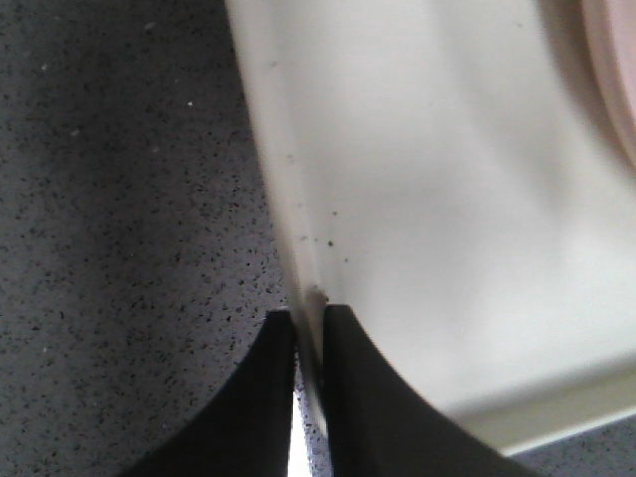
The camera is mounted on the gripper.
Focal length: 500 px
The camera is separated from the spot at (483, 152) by 14.1 cm.
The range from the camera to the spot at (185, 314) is 22.7 cm.
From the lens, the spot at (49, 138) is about 21.5 cm away.
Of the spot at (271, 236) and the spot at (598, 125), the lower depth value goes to the spot at (598, 125).
